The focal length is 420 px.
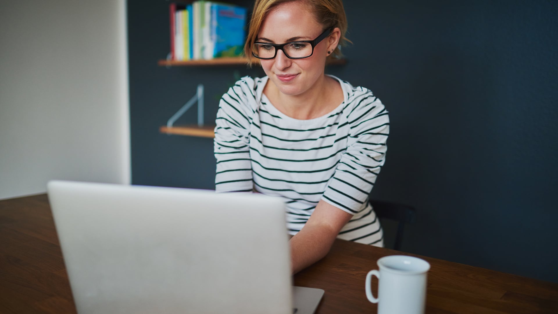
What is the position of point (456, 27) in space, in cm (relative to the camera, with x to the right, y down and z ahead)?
(75, -54, 179)

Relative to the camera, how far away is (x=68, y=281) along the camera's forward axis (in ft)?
2.81

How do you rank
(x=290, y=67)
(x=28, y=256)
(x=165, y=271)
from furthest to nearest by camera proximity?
(x=290, y=67) → (x=28, y=256) → (x=165, y=271)

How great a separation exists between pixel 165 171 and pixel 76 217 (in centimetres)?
261

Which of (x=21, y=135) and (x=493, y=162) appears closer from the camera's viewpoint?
(x=493, y=162)

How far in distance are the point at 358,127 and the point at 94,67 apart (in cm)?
254

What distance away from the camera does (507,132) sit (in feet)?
5.64

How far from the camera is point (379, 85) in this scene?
6.68 ft

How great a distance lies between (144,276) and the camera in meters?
0.60

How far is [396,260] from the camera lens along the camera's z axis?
659 mm

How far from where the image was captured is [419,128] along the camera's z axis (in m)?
1.94

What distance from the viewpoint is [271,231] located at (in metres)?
0.53

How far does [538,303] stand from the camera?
0.76 meters

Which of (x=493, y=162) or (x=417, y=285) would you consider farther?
(x=493, y=162)

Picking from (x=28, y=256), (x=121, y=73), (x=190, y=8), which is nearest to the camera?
(x=28, y=256)

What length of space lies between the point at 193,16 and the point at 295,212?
151 centimetres

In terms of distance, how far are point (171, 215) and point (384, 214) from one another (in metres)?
1.00

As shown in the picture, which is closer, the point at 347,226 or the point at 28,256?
the point at 28,256

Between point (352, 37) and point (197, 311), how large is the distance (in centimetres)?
176

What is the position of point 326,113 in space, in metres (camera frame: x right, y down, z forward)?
(0.15, -0.14, 1.34)

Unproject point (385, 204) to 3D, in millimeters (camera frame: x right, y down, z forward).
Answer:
(353, 157, 1410)

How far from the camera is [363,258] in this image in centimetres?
97

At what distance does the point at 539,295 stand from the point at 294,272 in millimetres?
459
